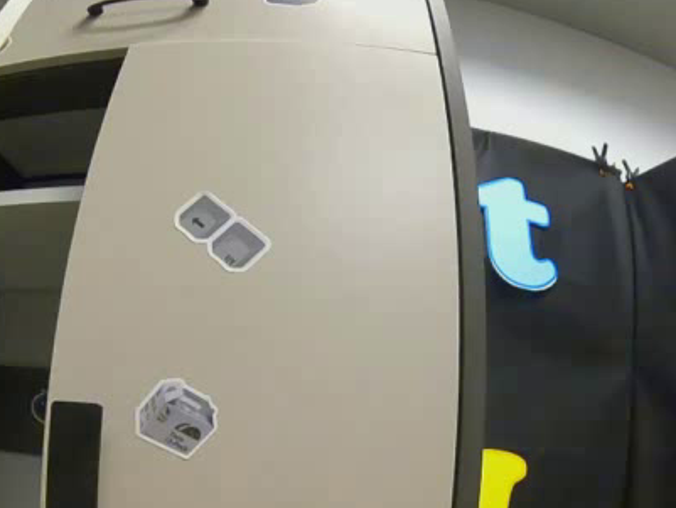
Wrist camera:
Depth-wise, the spot at pixel <656, 345> or the spot at pixel <580, 44>: which comes first?
Options: the spot at pixel <656, 345> | the spot at pixel <580, 44>
the spot at pixel <656, 345>
How far from the camera would you say the spot at pixel <139, 434> is?
Options: 520 mm | 131 mm | 66 mm | 261 mm
261 mm
Does the gap between the lens and the spot at pixel <263, 254> exceed 100 mm?
Options: Yes | No
Yes
the depth at the spot at pixel <278, 404>?
Options: 277 mm | 566 mm | 66 mm | 135 mm
277 mm
Tell me the distance between the camera and the spot at pixel <361, 284>.
Options: 312 mm | 502 mm
312 mm
